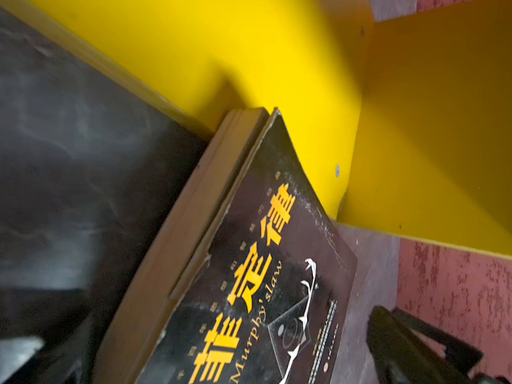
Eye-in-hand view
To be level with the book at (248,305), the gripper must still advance 0.8 in.
